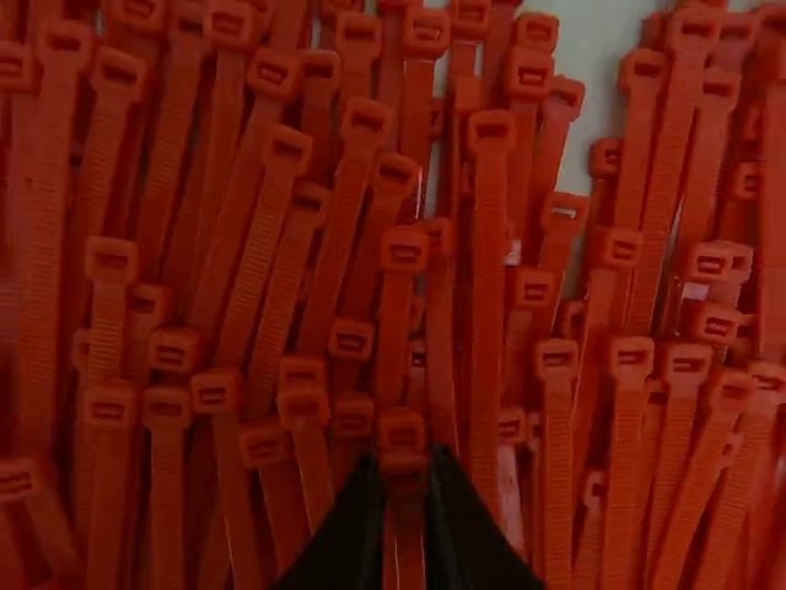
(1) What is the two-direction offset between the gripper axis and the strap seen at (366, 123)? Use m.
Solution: left: 0.008 m; up: 0.062 m
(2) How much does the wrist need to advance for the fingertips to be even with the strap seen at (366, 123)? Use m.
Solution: 0.032 m
